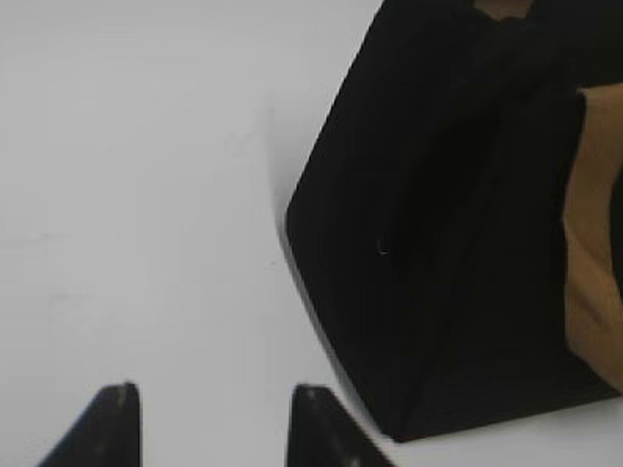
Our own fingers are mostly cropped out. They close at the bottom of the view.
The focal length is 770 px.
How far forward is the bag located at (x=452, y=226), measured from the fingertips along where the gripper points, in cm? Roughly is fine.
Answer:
Approx. 19 centimetres.
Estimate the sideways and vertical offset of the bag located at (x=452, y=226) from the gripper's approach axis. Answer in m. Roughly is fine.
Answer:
Right: 0.10 metres and down: 0.03 metres.
